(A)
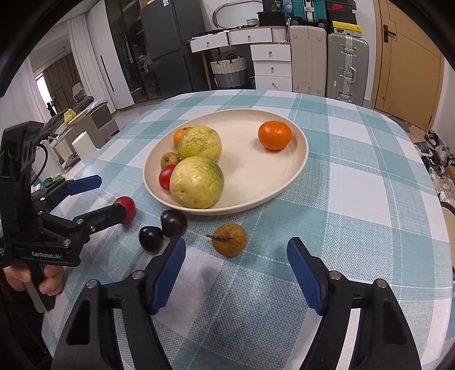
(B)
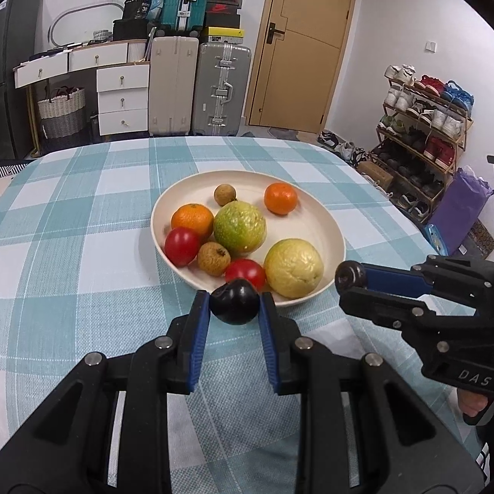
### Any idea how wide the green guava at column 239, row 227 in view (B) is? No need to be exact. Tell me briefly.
Best guess: 0.05 meters.

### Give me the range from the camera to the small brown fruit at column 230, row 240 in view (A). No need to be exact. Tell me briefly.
Roughly 0.13 meters.

